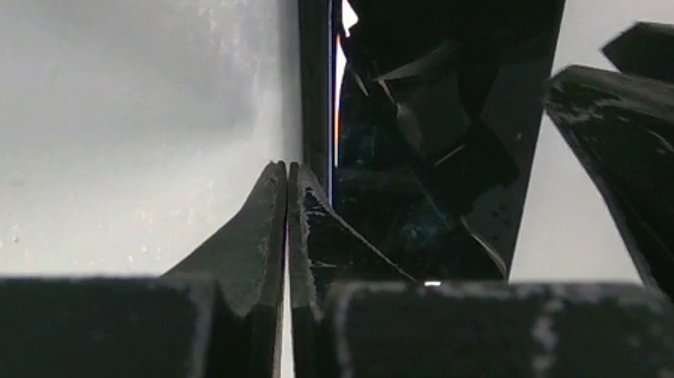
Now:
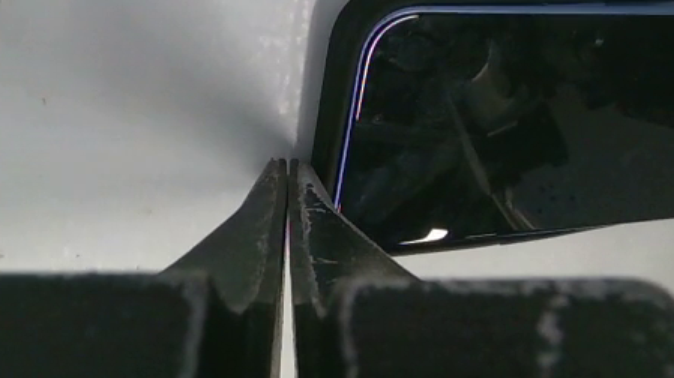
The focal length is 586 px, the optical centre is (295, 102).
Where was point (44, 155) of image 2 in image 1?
out of view
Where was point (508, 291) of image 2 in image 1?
on the gripper
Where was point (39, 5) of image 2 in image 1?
out of view
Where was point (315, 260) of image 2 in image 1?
on the gripper
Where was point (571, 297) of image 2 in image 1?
on the gripper
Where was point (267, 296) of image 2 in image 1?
on the gripper
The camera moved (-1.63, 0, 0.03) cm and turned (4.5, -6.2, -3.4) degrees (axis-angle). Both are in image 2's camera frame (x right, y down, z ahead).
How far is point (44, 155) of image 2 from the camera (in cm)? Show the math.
Match in image 1: out of view, so can't triangulate
Estimated depth ≈ 13.1 cm
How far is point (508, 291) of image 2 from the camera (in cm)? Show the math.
Match in image 1: it moves with the camera, so can't triangulate
Estimated depth ≈ 3.3 cm
